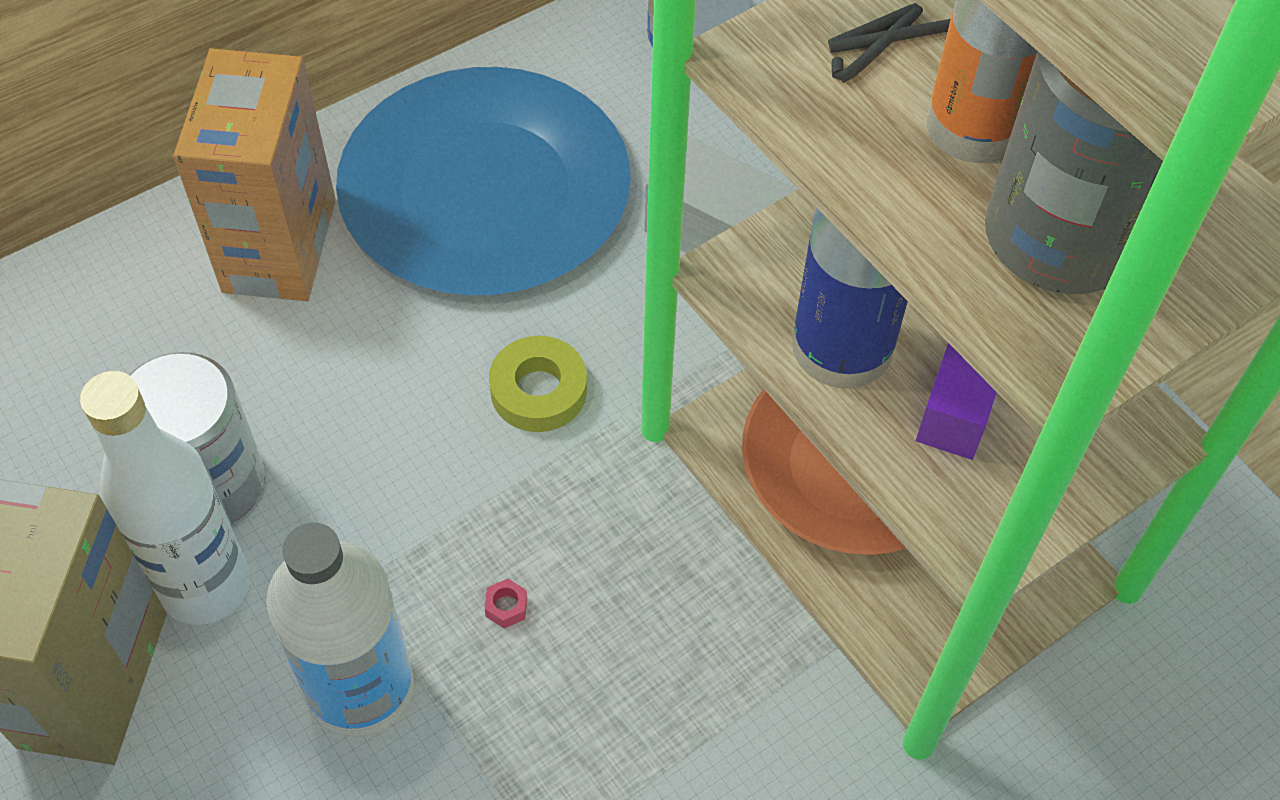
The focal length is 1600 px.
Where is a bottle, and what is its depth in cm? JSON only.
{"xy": [165, 506], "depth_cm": 90.5}
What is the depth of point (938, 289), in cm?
71.9
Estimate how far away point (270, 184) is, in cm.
104.8
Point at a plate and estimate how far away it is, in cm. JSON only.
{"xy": [483, 180], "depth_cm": 121.7}
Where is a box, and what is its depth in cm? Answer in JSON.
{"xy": [70, 624], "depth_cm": 88.0}
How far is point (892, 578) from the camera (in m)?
1.043
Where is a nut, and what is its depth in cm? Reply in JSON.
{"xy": [501, 592], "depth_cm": 103.4}
